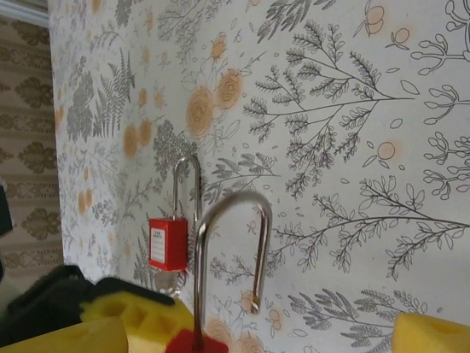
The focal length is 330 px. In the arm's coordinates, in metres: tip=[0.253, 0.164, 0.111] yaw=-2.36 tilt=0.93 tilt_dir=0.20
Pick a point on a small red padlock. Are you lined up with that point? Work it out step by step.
Small red padlock: at (169, 244)
Going straight down, the gripper lands at: (412, 279)
Offset right in the image ≈ -0.202 m
Offset up in the image ≈ 0.007 m
Image right, in the arm's axes = (cos(yaw), sin(yaw)) = (cos(-2.36), sin(-2.36)) = (-0.710, -0.704)
Image up, in the arm's axes = (-sin(yaw), cos(yaw)) = (0.704, -0.710)
Move = offset right * image right + offset up * image up = -0.202 * (-0.710, -0.704) + 0.007 * (0.704, -0.710) = (0.148, 0.137) m
Goal = tip + move = (0.253, 0.164) + (0.148, 0.137) = (0.401, 0.301) m
Distance to move = sqrt(0.148^2 + 0.137^2) = 0.202 m
Lined up (within 0.02 m)? 0.202 >= 0.02, so no
